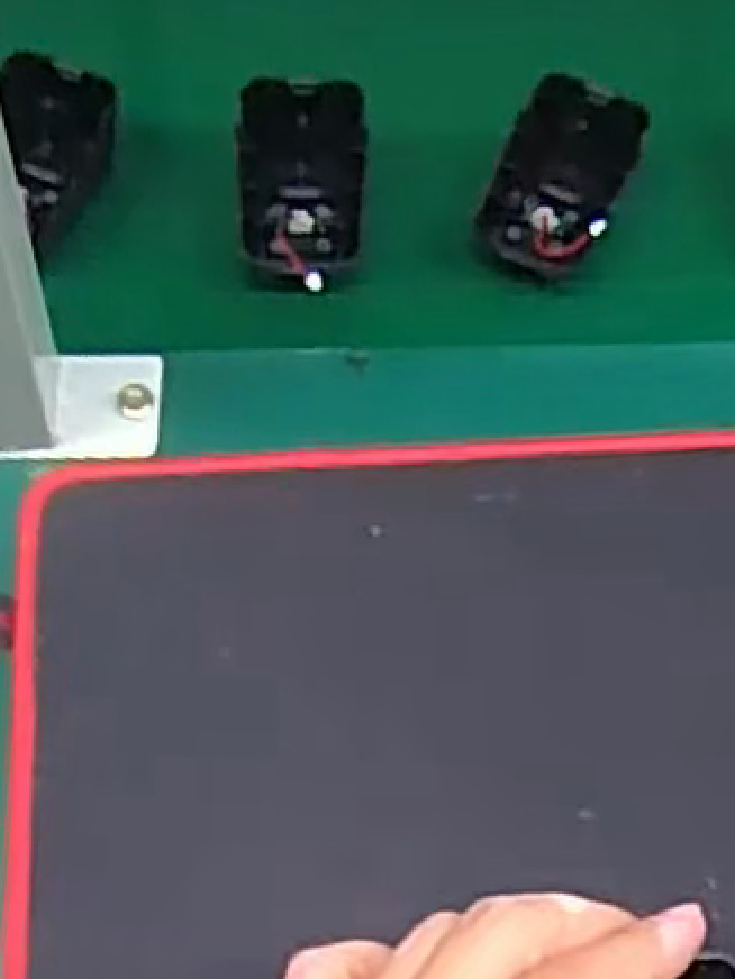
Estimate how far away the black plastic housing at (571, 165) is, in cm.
54.4
